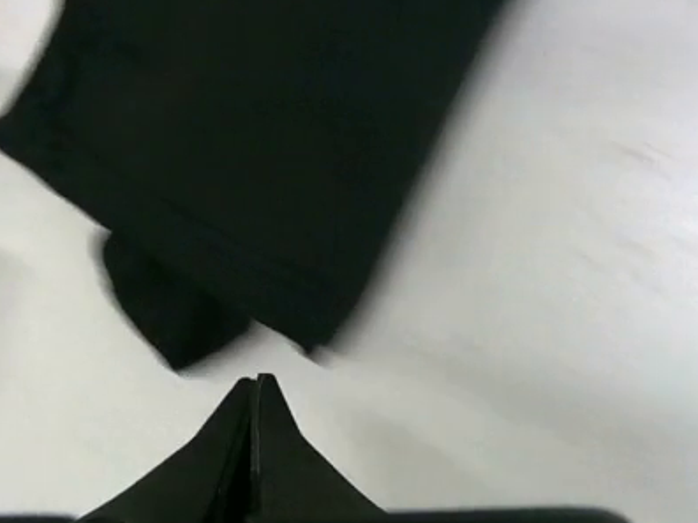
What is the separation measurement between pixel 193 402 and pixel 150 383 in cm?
2.5

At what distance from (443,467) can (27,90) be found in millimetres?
269

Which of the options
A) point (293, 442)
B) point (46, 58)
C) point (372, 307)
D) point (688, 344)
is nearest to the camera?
point (293, 442)

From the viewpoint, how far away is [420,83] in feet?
0.808

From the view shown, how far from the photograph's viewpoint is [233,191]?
279 mm

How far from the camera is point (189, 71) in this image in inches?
11.66

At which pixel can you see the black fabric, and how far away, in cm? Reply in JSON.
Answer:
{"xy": [277, 104], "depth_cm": 27.3}

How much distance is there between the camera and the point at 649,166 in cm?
21.3

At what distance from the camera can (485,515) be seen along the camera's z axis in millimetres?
34

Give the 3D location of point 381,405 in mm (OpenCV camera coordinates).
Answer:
(11, 51, 243)

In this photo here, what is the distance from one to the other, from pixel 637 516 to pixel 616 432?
0.024m

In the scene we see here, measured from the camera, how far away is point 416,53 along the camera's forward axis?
0.248 metres

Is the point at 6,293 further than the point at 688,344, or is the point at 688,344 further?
the point at 6,293

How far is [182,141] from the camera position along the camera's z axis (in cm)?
29.4

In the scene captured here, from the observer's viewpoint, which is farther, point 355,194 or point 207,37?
point 207,37

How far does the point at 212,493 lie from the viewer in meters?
0.083

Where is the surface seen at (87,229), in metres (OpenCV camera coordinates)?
(-0.125, -0.015, 0.322)

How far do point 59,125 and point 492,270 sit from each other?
222 millimetres
